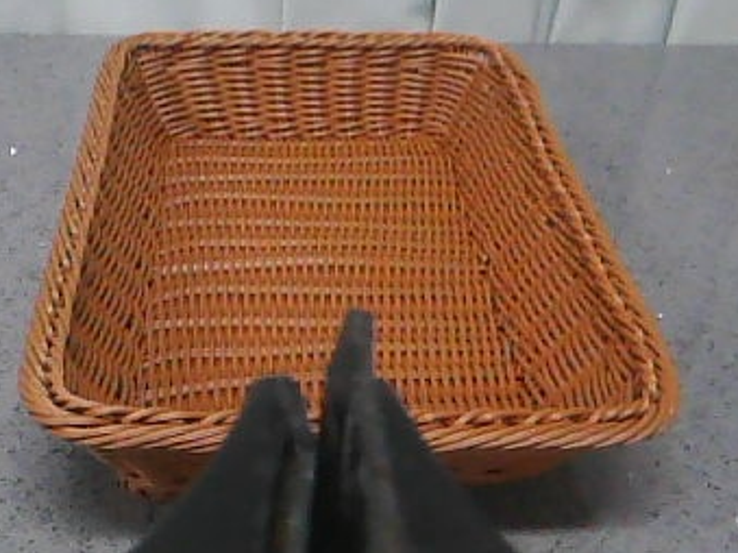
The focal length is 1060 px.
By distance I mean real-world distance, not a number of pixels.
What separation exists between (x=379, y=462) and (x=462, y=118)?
1.846ft

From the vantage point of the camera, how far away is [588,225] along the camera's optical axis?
49.6 centimetres

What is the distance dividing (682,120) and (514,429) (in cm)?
42.5

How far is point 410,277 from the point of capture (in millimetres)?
537

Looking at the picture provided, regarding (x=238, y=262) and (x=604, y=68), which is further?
(x=604, y=68)

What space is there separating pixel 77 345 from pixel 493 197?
24.5 centimetres

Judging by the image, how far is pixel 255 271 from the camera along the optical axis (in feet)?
1.756

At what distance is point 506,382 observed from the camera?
0.484 metres

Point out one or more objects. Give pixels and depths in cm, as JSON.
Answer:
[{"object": "empty brown wicker basket", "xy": [79, 197], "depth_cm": 48.1}]

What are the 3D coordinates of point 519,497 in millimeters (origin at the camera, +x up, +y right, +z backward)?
(-90, 61, -444)

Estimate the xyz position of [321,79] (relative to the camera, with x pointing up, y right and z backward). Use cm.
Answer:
(12.0, -2.9, -64.1)

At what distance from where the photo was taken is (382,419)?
100 millimetres

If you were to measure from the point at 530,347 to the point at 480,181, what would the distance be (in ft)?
0.433

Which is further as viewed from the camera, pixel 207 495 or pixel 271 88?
pixel 271 88

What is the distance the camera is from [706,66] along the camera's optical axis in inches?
32.17

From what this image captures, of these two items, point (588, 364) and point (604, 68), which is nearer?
point (588, 364)

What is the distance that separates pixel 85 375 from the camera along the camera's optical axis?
42.1cm

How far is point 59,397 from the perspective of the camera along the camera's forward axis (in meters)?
0.372
